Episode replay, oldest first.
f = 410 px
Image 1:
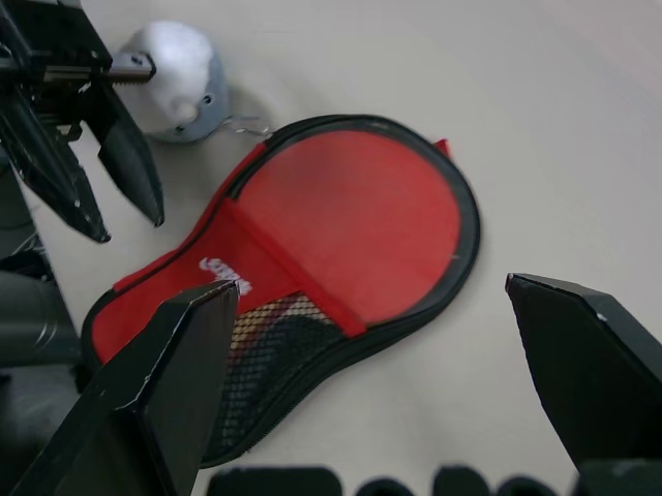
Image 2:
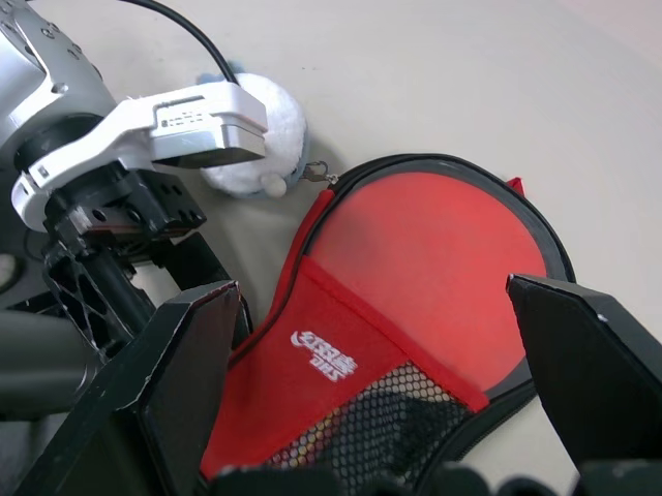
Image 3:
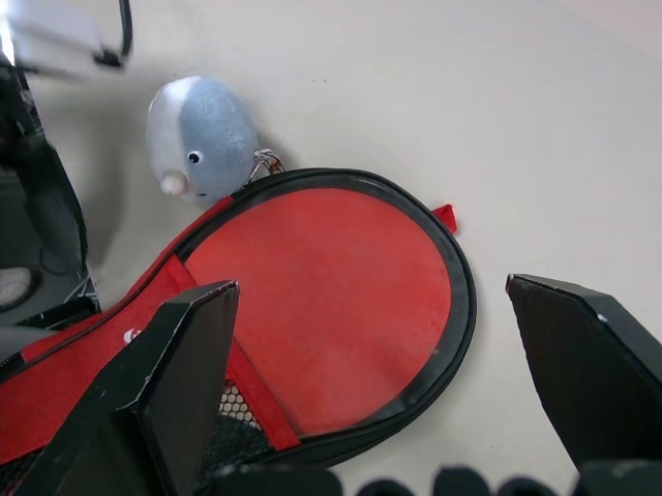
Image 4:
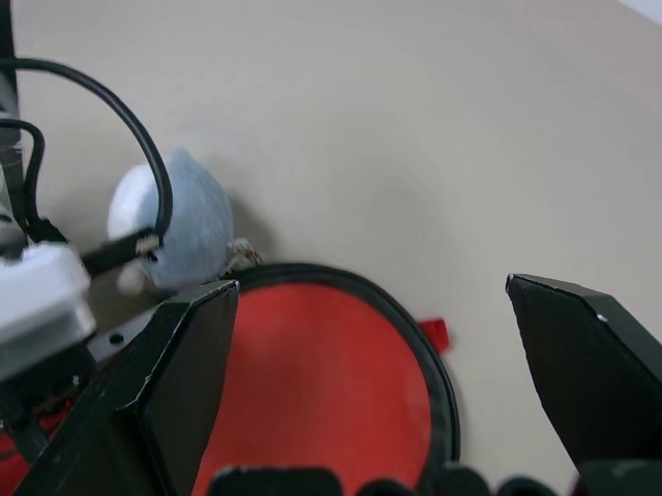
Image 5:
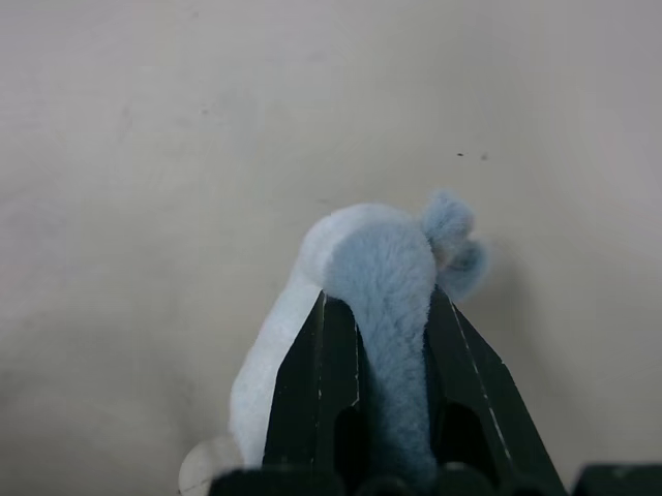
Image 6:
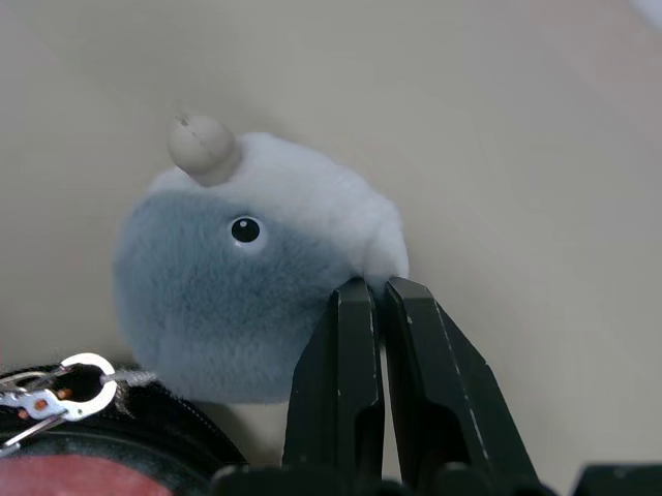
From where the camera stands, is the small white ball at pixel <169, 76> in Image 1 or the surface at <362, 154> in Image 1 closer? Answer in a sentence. Of the small white ball at pixel <169, 76> in Image 1 and the surface at <362, 154> in Image 1, the lower depth value goes to the small white ball at pixel <169, 76> in Image 1.
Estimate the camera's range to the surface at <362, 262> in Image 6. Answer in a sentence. Judging by eye, the surface at <362, 262> in Image 6 is 9.3 centimeters from the camera.
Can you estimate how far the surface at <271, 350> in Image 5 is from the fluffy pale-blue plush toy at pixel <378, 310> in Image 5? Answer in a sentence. The distance separating the fluffy pale-blue plush toy at pixel <378, 310> in Image 5 and the surface at <271, 350> in Image 5 is roughly 3.4 centimeters.
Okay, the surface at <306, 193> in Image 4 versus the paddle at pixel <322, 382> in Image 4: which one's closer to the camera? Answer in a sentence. In the comparison between the surface at <306, 193> in Image 4 and the paddle at pixel <322, 382> in Image 4, the closer to the camera is the paddle at pixel <322, 382> in Image 4.
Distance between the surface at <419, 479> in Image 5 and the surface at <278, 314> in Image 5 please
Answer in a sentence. From the surface at <419, 479> in Image 5 to the surface at <278, 314> in Image 5 it is 5.2 centimeters.
